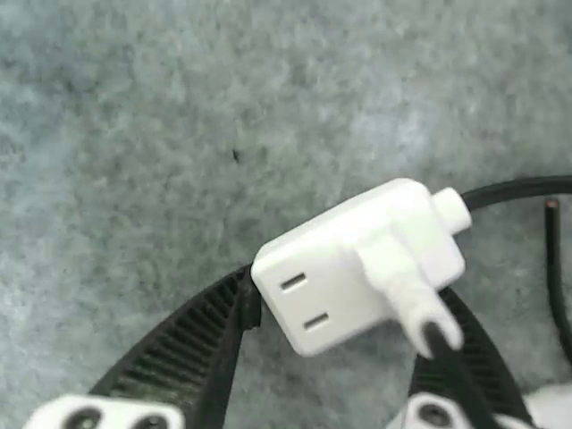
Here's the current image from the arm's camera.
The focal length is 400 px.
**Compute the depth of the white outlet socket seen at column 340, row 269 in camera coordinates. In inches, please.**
That's 4.2 in.

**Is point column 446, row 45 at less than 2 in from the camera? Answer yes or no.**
No.

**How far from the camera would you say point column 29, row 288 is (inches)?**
5.2 in.

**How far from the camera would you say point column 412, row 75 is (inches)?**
Close to 4.3 in.

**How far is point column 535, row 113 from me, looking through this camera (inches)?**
Roughly 4.3 in.

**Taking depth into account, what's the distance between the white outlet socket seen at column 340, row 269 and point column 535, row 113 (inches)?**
About 2.7 in.

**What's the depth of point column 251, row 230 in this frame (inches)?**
Around 4.8 in.

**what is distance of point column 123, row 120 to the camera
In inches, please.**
About 4.7 in.

